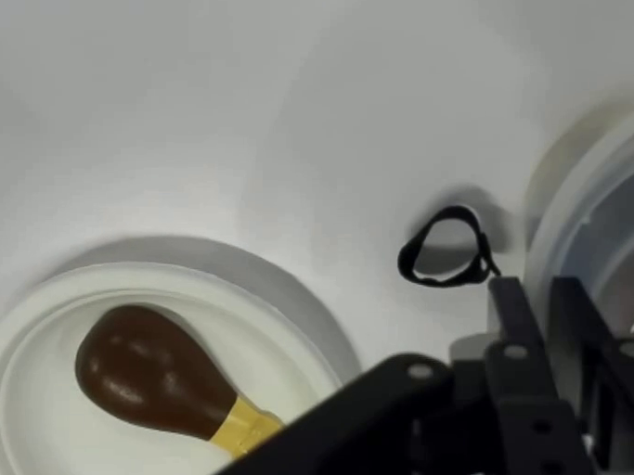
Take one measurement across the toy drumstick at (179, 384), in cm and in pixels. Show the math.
Actual size ≈ 3.7 cm
Endpoints: (142, 427), (208, 352)
Apparent size = √((208 − 142)² + (427 − 352)²) = 100 px
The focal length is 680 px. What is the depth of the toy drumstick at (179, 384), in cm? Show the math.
Depth = focal length × actual size ÷ apparent size = 680 × 3.7 ÷ 100 = 25.2 cm
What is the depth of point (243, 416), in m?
0.269
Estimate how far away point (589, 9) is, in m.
0.217
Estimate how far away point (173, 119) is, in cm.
23.4
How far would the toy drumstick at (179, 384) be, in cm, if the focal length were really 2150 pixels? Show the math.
Depth = focal length × actual size ÷ apparent size = 2150 × 3.7 ÷ 100 = 79.5 cm
